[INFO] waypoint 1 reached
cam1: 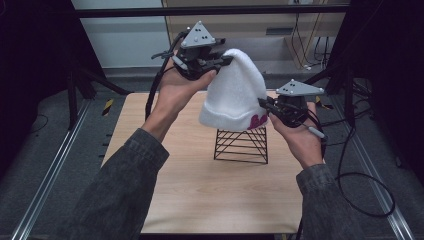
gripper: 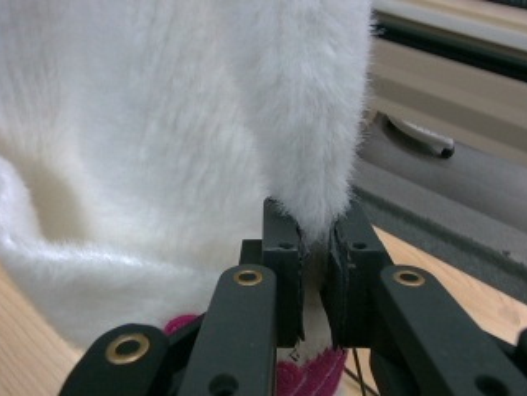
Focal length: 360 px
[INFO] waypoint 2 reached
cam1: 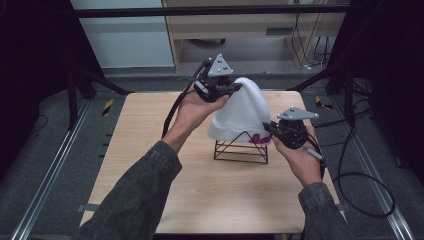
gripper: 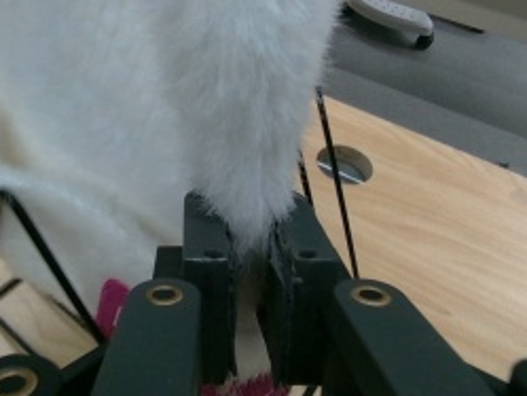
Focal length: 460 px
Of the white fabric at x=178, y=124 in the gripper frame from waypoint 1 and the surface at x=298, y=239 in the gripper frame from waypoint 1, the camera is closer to the surface at x=298, y=239 in the gripper frame from waypoint 1.
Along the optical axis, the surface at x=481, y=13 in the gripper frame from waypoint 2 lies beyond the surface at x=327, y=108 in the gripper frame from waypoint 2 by 30.6 in.
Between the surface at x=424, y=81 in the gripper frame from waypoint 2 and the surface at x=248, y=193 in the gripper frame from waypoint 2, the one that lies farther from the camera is the surface at x=424, y=81 in the gripper frame from waypoint 2.
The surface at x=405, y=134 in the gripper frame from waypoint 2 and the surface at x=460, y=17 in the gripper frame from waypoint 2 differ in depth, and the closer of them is the surface at x=405, y=134 in the gripper frame from waypoint 2.
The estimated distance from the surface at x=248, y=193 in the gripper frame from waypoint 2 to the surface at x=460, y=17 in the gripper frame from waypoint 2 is 54.0 in.
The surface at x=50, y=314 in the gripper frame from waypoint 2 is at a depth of 10.8 in.
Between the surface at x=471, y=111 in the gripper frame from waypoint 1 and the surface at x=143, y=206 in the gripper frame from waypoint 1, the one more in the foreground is the surface at x=143, y=206 in the gripper frame from waypoint 1.
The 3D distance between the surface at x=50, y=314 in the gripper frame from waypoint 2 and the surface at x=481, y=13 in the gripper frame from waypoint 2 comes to 51.3 in.
